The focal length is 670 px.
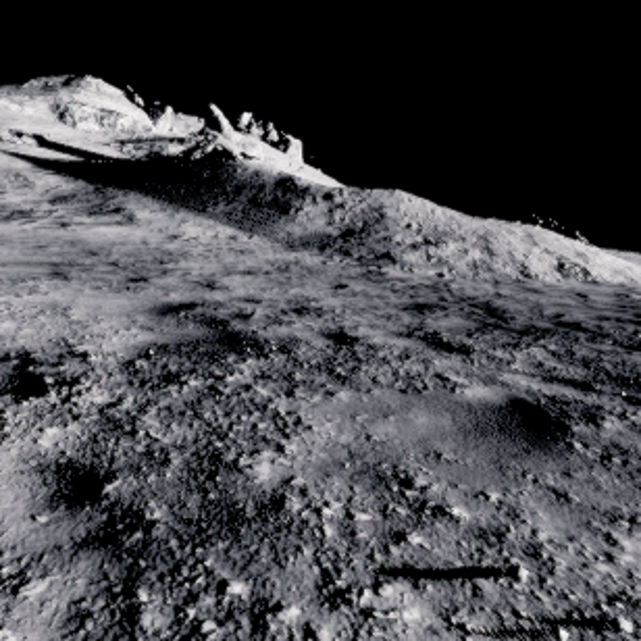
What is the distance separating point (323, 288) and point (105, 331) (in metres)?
6.24

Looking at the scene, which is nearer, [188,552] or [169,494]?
[188,552]

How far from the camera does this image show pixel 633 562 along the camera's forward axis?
2.75 m

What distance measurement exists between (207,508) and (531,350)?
16.8 feet

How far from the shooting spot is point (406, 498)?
3.06 meters

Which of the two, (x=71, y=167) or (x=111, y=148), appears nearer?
(x=71, y=167)

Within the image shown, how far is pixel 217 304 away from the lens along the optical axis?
780 centimetres

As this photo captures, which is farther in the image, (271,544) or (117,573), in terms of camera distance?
(271,544)

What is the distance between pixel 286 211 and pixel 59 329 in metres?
20.0

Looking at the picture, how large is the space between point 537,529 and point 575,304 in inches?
439

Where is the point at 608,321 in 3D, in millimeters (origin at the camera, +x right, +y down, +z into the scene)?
(3754, -44, 9747)

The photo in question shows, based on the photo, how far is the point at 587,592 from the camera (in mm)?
2509

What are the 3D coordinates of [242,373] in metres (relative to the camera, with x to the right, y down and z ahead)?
(-0.59, 0.37, 4.80)

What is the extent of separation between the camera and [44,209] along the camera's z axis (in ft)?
72.4

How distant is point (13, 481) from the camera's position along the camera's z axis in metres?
2.69

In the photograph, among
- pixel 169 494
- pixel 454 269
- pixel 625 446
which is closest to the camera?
pixel 169 494

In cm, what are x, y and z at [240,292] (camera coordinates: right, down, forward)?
(-119, -42, 941)

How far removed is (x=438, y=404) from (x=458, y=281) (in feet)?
41.0

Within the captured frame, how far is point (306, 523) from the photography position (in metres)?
2.73

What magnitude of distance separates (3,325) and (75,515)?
310 cm

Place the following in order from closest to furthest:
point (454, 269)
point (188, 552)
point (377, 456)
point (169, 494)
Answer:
point (188, 552)
point (169, 494)
point (377, 456)
point (454, 269)

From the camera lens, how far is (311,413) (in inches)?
161

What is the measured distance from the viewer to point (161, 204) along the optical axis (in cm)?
2553
